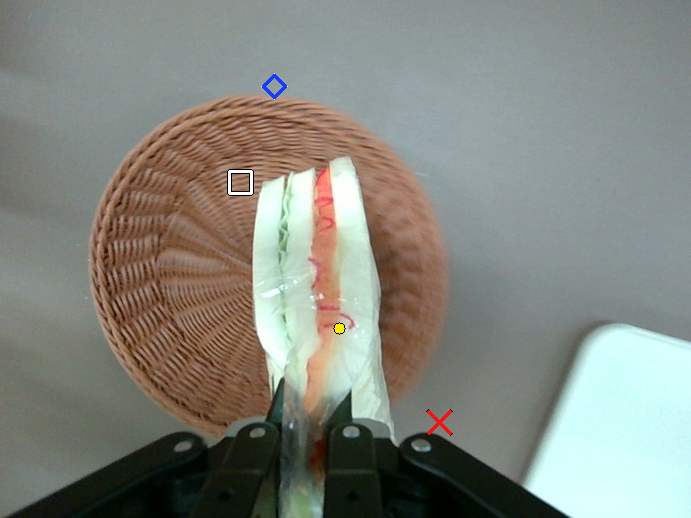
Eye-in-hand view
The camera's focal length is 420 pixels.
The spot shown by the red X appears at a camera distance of 41.1 cm.
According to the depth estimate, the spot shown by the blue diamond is 36.2 cm from the camera.
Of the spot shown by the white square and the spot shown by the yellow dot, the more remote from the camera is the spot shown by the white square.
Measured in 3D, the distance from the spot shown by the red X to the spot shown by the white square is 29.7 cm.
